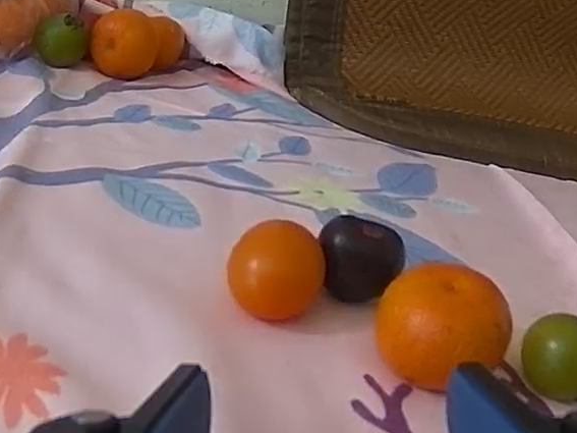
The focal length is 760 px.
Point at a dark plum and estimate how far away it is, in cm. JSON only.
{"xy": [360, 259], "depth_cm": 24.0}
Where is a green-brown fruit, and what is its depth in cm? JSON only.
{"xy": [564, 356], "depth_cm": 22.4}
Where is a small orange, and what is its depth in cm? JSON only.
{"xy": [277, 269], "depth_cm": 22.3}
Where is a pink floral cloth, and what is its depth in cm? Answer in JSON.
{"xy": [119, 371], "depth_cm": 19.1}
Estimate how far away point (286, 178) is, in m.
0.322
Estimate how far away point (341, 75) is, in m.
0.460
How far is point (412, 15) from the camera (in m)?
0.469
